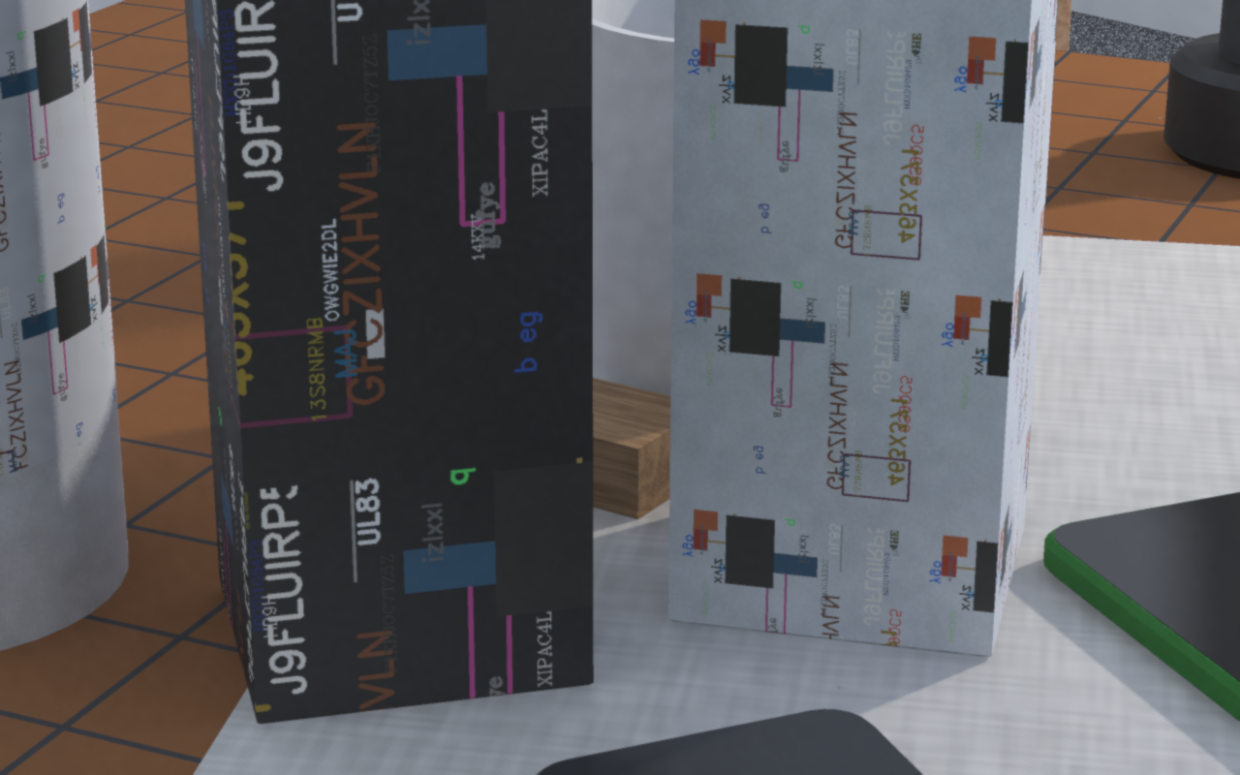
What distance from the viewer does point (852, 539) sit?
1.839ft

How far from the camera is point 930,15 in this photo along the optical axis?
516 mm

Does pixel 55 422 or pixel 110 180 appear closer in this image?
pixel 55 422

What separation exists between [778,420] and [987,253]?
0.06 m

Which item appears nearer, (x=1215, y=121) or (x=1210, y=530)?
(x=1210, y=530)

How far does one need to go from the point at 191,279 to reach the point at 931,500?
1.014ft

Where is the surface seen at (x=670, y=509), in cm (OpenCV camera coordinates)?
(1.1, 2.6, 56.8)

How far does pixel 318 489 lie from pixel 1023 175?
0.15 m

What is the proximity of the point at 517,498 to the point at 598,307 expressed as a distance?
0.14 metres

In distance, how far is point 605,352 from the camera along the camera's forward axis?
66.5 centimetres

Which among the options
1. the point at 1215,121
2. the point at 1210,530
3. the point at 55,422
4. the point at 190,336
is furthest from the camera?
the point at 1215,121

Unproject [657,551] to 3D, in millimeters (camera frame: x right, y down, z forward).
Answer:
(9, 38, 612)

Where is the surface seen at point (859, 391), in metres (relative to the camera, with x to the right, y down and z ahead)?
(0.049, 0.001, 0.548)

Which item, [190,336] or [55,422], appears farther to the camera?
[190,336]

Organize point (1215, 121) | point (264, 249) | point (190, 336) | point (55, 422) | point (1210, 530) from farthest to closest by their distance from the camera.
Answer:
point (1215, 121) > point (190, 336) > point (1210, 530) > point (55, 422) > point (264, 249)

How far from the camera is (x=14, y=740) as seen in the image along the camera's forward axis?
533 millimetres

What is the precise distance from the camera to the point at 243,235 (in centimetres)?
49.7

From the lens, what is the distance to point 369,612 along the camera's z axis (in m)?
0.53

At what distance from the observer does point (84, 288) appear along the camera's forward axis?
1.850 ft

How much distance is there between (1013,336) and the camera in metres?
0.54

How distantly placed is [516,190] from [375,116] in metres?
0.03

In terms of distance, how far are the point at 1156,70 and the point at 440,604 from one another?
21.96 inches

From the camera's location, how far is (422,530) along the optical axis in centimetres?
52.9
